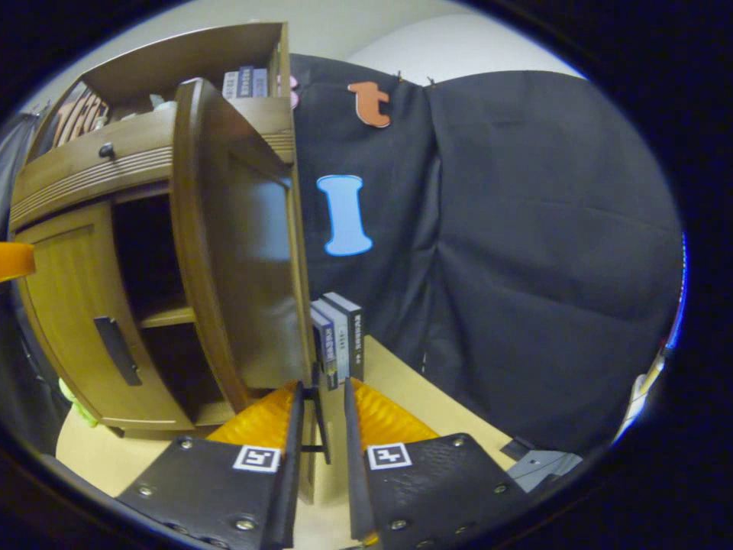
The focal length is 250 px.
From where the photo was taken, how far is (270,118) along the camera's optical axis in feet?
0.867

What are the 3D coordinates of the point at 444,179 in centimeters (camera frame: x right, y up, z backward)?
(34.0, 44.1, -92.3)

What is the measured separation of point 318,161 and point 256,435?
85.9 centimetres

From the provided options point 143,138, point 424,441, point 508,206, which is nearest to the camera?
point 424,441

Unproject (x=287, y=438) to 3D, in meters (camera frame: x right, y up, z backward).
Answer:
(-0.026, -0.070, -0.070)

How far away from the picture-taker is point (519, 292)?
0.725 metres

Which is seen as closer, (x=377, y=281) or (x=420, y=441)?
(x=420, y=441)

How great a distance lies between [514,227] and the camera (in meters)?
0.720

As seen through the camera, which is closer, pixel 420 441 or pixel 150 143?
pixel 420 441

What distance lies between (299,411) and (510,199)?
2.953 feet

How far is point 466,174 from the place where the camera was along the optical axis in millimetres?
839

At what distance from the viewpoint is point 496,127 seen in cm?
68.7

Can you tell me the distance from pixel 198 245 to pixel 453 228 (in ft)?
3.136

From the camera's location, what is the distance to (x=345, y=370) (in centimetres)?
25.3

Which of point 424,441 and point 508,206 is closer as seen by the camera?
point 424,441

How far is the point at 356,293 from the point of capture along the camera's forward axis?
0.890 m

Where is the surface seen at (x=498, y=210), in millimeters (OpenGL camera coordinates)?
(477, 255, -762)

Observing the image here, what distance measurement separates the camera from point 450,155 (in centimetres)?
87.3

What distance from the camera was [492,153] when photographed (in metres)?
0.733

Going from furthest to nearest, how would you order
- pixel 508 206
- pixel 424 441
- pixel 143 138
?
pixel 508 206 > pixel 143 138 > pixel 424 441

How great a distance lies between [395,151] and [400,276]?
576 millimetres

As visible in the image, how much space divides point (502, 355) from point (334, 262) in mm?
726
